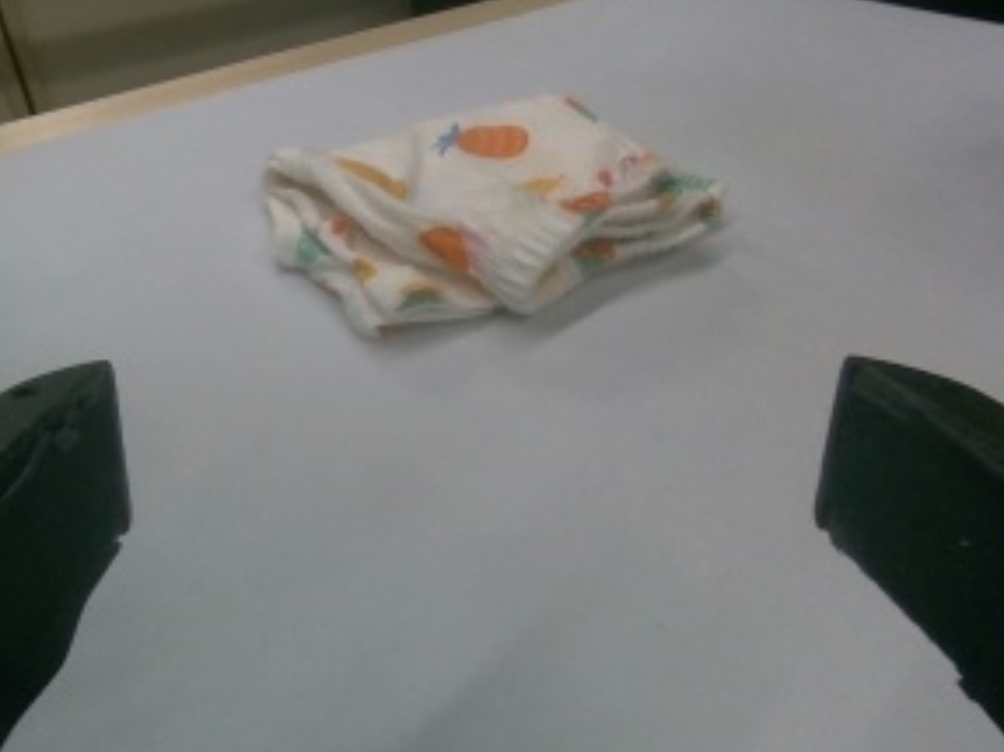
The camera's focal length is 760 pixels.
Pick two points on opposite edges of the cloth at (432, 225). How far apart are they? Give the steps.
Real size ≈ 15.1 cm
Opposite edges: (276, 257), (684, 174)
Apparent size = sqrt((684 - 276)^2 + (257 - 174)^2) = 416 px
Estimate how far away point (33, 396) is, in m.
0.082
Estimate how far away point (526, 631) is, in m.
0.167
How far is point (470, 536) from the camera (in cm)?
18.7
